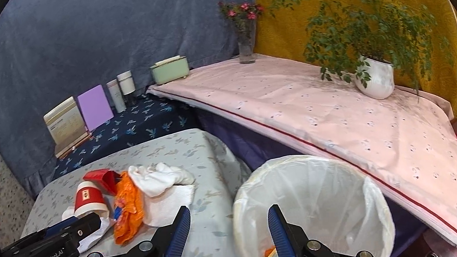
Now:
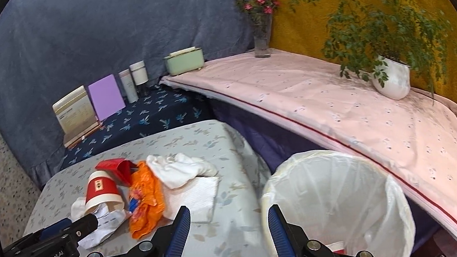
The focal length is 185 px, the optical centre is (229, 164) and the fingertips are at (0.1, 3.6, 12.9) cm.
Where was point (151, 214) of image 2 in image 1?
[132, 221]
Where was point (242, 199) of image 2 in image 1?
[216, 206]
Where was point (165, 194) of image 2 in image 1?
[146, 202]
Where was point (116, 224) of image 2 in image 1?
[102, 231]
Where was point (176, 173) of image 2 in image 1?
[154, 182]
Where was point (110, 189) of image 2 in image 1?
[96, 198]
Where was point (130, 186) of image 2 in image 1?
[115, 195]
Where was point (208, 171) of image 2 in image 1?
[185, 179]
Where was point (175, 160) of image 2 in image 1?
[156, 169]
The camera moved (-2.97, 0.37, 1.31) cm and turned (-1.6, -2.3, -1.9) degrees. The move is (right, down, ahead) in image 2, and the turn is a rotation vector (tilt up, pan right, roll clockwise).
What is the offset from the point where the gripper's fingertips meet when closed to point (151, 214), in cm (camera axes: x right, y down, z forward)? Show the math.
Match in image 1: (132, 221)
Lens distortion: too large to triangulate
Estimated depth ≈ 23.2 cm
Right of the camera ≈ -10.6 cm
Down from the camera ≈ 6.8 cm
Offset = (right, down, depth) − fingertips = (-10.6, 6.8, 23.2) − (0.1, 3.6, 12.9) = (-10.7, 3.2, 10.3) cm
Is that point where the fingertips would close? no
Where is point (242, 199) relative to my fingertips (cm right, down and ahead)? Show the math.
Match in image 1: (216, 206)
Lens distortion: small
With the camera's turn undone = (216, 206) rotated by (1.6, 2.3, 1.9) degrees = (222, 200)
Disparity in x = 222 − 242 = -20 px
Pixels from centre = 222 − 229 = -7 px
Depth = (focal length × move right − pixels from centre × move ahead) ÷ disparity = (185 × (-2.97) − (-7) × 1.31) ÷ (-20) = (-549.45 − (-9.17)) ÷ (-20) = -540.28 ÷ (-20) = 27.0 cm
Right of the camera = (x − centre x) × depth ÷ focal length = (242 − 229) × 27.0 ÷ 185 = 1.9 cm
Down from the camera = (y − centre y) × depth ÷ focal length = (199 − 164) × 27.0 ÷ 185 = 5.1 cm
Offset = (right, down, depth) − fingertips = (1.9, 5.1, 27.0) − (0.1, 3.6, 12.9) = (1.8, 1.5, 14.1) cm
Is that point where the fingertips would close? no
